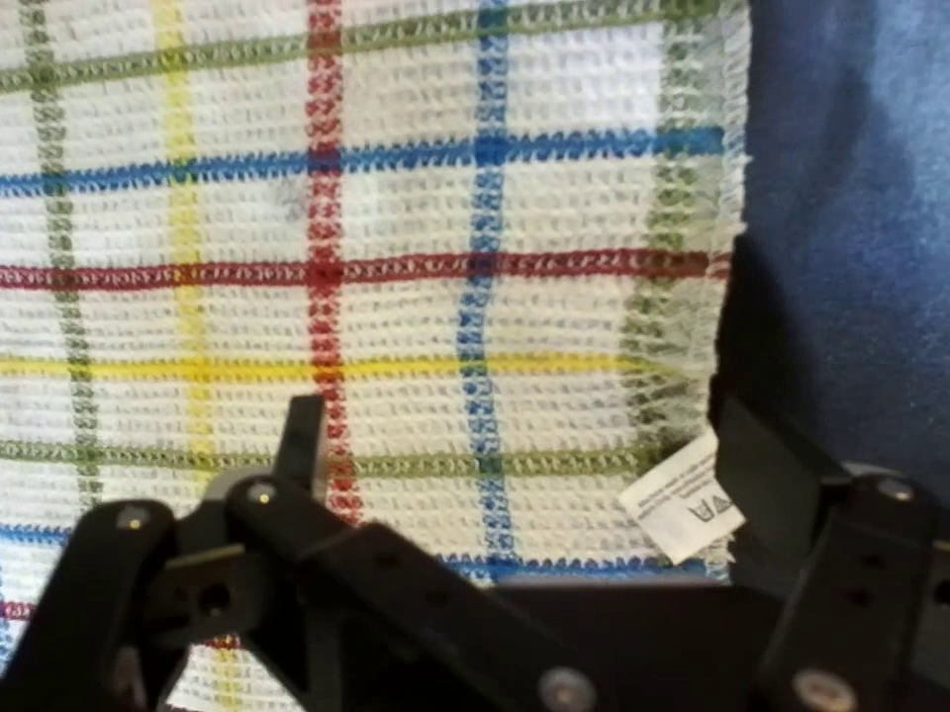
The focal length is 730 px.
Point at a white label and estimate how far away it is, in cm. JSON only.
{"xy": [685, 500], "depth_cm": 17.9}
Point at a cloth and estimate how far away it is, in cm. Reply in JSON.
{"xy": [398, 326], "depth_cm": 19.5}
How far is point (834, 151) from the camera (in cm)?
16.3
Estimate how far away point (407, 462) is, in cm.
20.2
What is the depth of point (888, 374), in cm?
16.9
